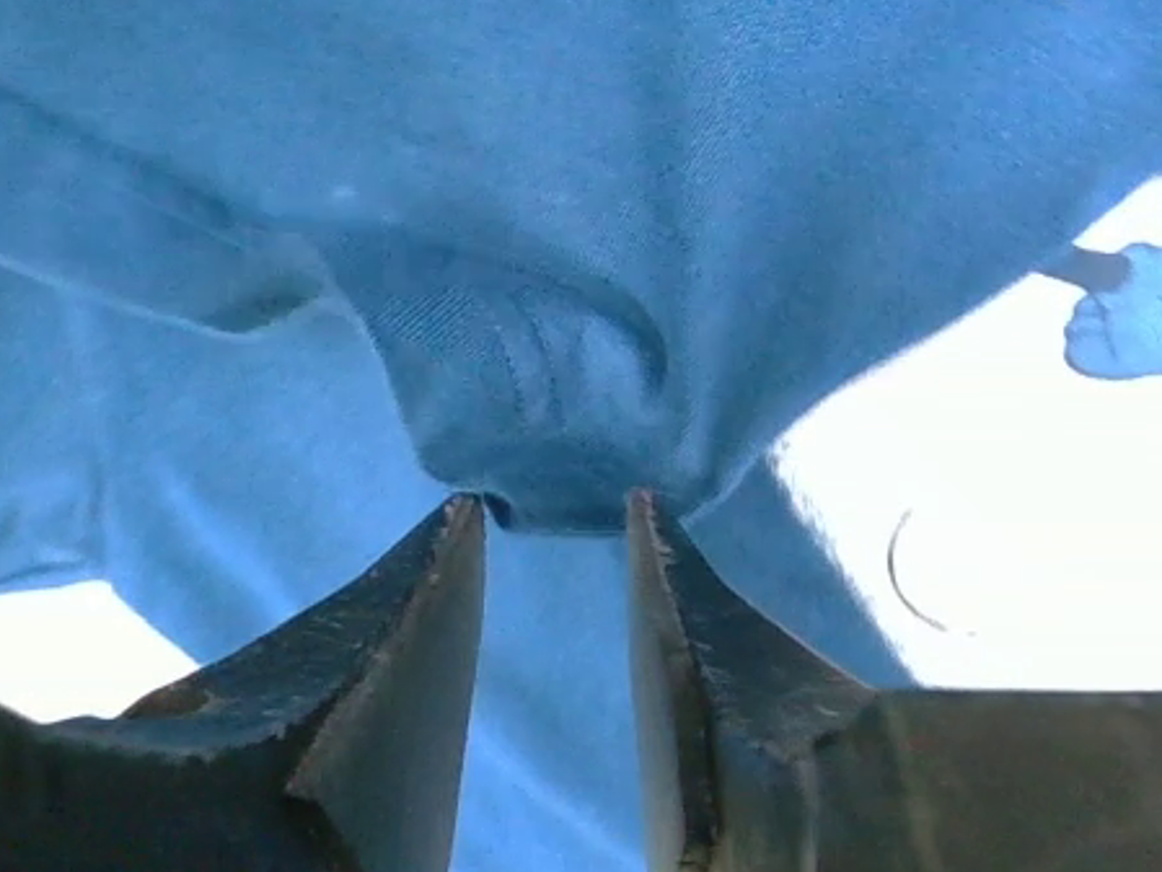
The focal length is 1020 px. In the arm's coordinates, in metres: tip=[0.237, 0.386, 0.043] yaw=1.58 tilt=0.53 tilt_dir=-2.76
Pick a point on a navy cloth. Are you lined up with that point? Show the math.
Navy cloth: at (260, 164)
Going straight down, the gripper lands at: (571, 481)
Error right in the picture: about -0.052 m
Error up in the picture: about 0.046 m
Picture right, in the arm's axes = (cos(yaw), sin(yaw)) = (cos(1.58), sin(1.58)) = (-0.009, 1.000)
Picture up, in the arm's axes = (-sin(yaw), cos(yaw)) = (-1.000, -0.009)
Move = error right * picture right + error up * picture up = -0.052 * (-0.009, 1.000) + 0.046 * (-1.000, -0.009) = (-0.046, -0.052) m
New position = tip + move = (0.237, 0.386) + (-0.046, -0.052) = (0.191, 0.334) m
Length of the move = sqrt((-0.046)^2 + (-0.052)^2) = 0.069 m
Lined up (within 0.02 m)? 0.069 >= 0.02, so no
